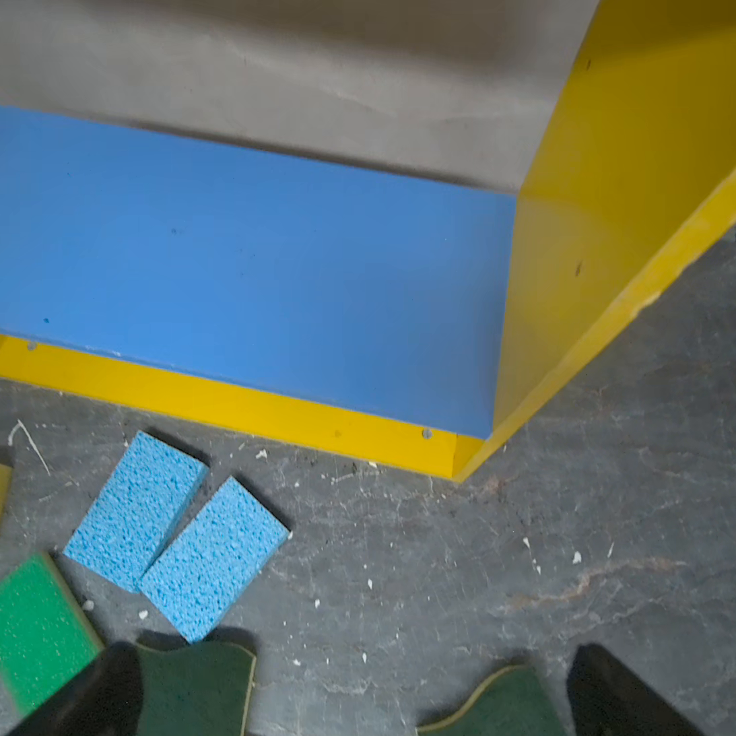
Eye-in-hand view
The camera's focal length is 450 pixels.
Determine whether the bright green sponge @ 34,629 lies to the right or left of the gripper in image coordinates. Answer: left
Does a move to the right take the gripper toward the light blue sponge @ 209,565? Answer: no
